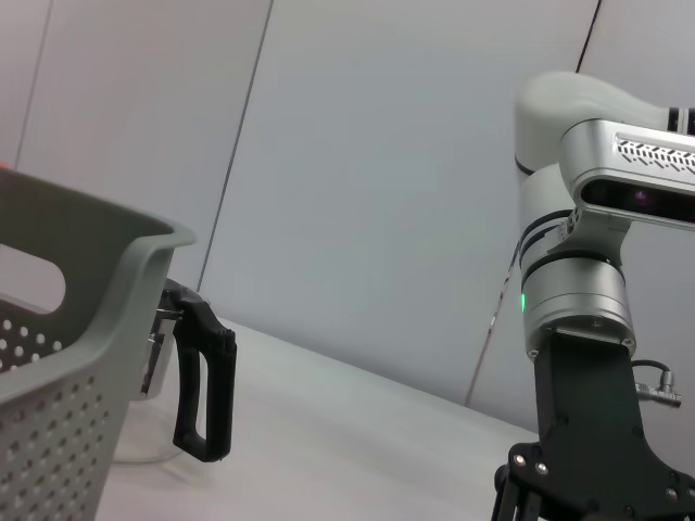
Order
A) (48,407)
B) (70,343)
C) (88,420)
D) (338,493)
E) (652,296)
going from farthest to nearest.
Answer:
1. (652,296)
2. (338,493)
3. (70,343)
4. (88,420)
5. (48,407)

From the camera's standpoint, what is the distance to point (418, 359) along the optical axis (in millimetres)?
836

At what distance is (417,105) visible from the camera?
0.809 m

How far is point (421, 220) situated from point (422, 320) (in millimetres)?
126

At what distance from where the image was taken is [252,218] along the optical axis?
0.866 meters

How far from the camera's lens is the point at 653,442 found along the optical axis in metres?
0.784

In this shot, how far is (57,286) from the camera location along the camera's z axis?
606 millimetres

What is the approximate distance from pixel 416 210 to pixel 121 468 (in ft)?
1.600

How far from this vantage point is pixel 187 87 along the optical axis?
0.847 metres

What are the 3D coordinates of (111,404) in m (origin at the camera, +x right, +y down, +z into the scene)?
(-0.091, 0.055, 0.264)

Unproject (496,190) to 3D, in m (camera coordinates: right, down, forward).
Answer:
(0.188, -0.089, 0.799)

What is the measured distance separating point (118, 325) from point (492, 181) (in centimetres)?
63.7

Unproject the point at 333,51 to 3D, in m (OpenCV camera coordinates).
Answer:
(-0.008, -0.265, 0.825)

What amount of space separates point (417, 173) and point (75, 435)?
63.2cm

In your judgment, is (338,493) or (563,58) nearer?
(338,493)

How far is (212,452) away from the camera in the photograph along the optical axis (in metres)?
0.450

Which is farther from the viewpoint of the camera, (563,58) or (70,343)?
(563,58)

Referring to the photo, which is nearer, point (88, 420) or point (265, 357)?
point (88, 420)

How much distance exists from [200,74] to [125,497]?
576 millimetres

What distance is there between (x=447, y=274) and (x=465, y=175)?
0.123 m

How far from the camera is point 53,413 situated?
0.218m

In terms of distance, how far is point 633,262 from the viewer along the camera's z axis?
0.763 meters

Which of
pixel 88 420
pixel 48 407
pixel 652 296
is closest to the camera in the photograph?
pixel 48 407
